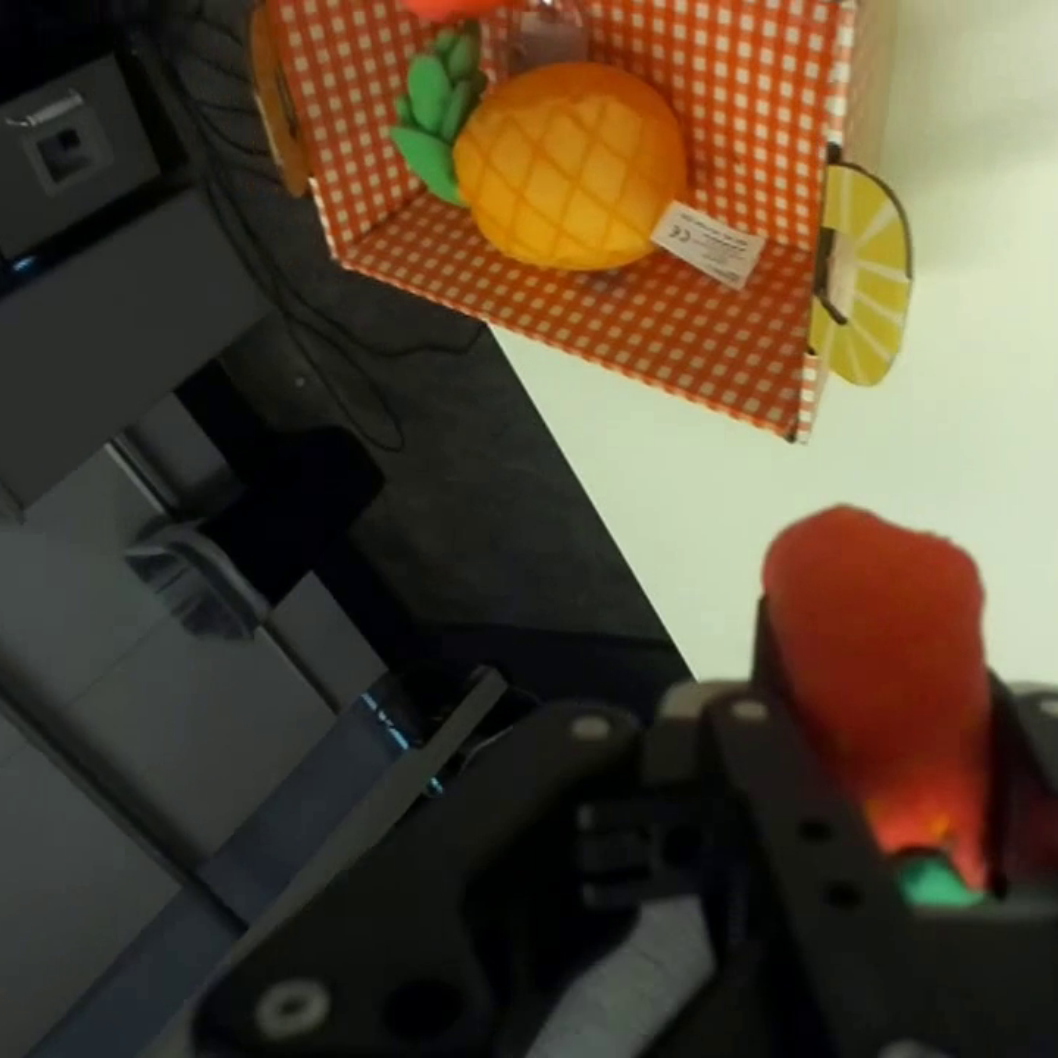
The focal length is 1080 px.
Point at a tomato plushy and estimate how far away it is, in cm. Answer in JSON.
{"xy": [869, 595], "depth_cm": 14.3}
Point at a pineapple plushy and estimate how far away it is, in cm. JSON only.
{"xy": [573, 169], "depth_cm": 44.2}
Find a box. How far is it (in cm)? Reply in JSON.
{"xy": [748, 88], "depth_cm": 44.6}
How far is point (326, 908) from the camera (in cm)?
9.4
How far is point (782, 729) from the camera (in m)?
0.122
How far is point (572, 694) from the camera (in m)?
2.856
